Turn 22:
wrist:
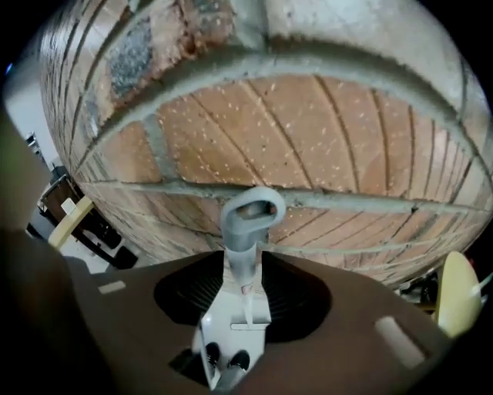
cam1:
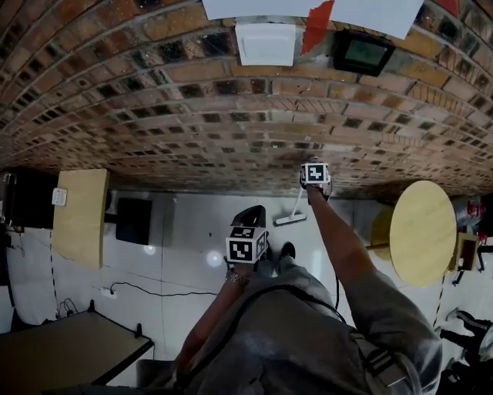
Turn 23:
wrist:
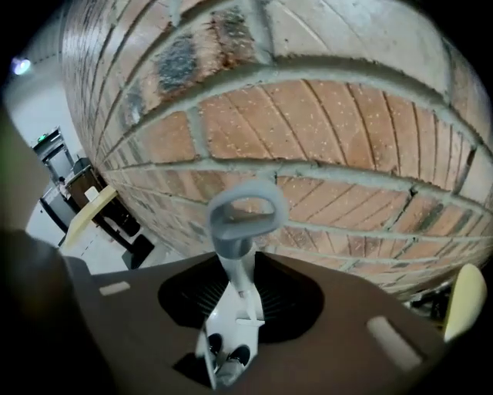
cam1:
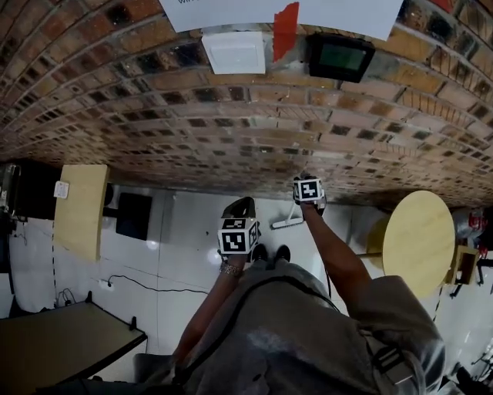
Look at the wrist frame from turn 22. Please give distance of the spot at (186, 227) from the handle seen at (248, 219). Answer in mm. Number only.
85
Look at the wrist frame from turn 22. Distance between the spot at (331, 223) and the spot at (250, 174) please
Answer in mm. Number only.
60
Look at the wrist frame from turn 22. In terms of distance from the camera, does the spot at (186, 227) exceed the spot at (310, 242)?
yes
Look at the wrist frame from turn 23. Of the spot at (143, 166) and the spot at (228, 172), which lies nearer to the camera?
spot at (228, 172)
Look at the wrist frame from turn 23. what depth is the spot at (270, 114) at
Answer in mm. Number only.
60
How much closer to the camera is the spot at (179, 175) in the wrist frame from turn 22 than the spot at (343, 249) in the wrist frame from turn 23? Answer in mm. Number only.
41
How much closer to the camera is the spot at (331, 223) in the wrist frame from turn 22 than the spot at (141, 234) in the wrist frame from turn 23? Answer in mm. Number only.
1225
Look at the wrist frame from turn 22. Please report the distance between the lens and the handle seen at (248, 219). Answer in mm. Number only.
66
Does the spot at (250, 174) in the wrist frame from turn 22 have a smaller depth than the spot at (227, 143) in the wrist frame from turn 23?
yes
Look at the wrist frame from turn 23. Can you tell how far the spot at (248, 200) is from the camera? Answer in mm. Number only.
128
